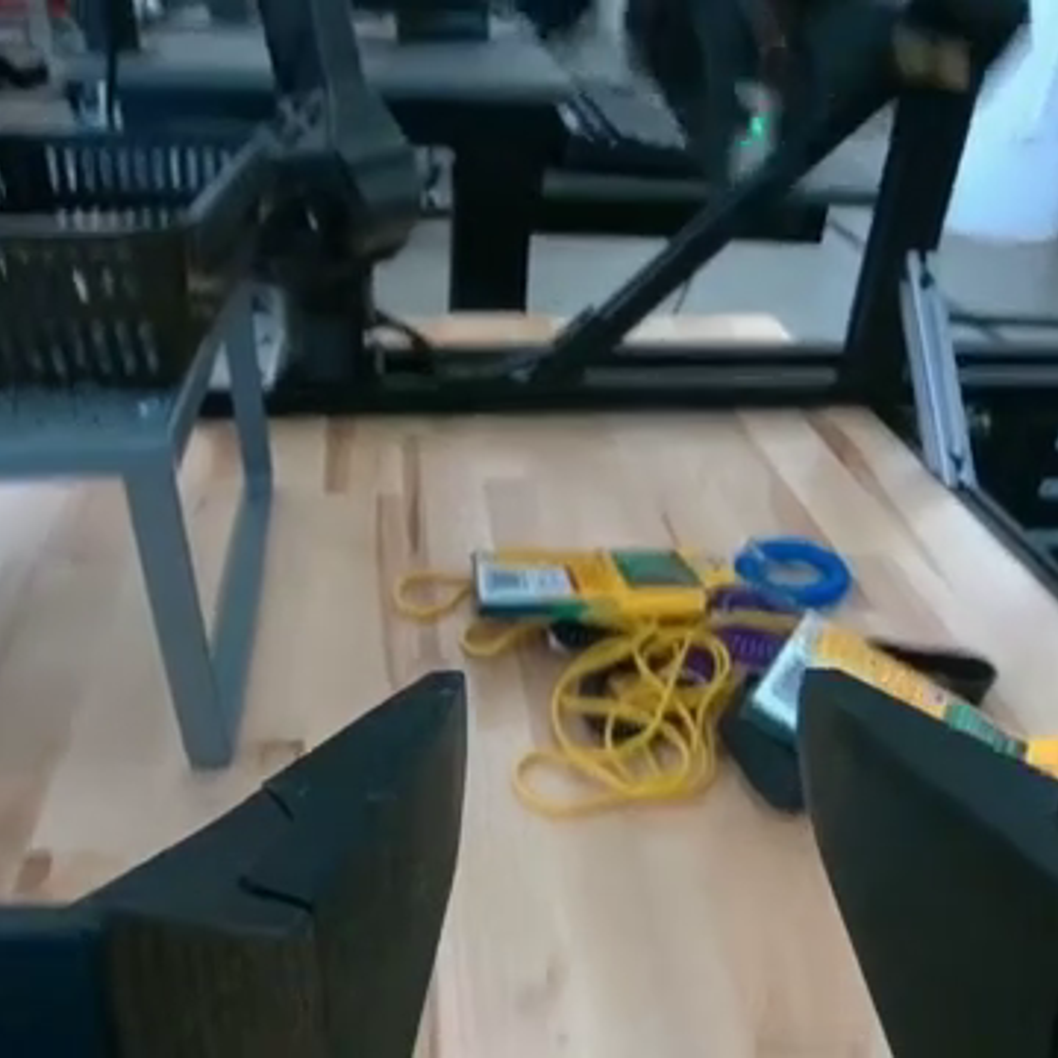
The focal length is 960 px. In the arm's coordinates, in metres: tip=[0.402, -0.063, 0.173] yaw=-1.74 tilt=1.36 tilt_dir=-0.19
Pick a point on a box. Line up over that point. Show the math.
Box: at (583, 583)
Going straight down, the gripper lands: below the picture
Error right in the picture ≈ 0.011 m
Error up in the picture ≈ 0.257 m
Picture right, in the arm's axes = (cos(yaw), sin(yaw)) = (cos(-1.74), sin(-1.74)) = (-0.168, -0.986)
Picture up, in the arm's axes = (-sin(yaw), cos(yaw)) = (0.986, -0.168)
Move = error right × picture right + error up × picture up = 0.011 × (-0.168, -0.986) + 0.257 × (0.986, -0.168) = (0.252, -0.054) m
Goal = tip + move = (0.402, -0.063) + (0.252, -0.054) = (0.654, -0.117) m
Distance to move = √(0.252² + (-0.054)²) = 0.258 m
Lined up to begin with (within 0.02 m)? 0.258 ≥ 0.02, so no
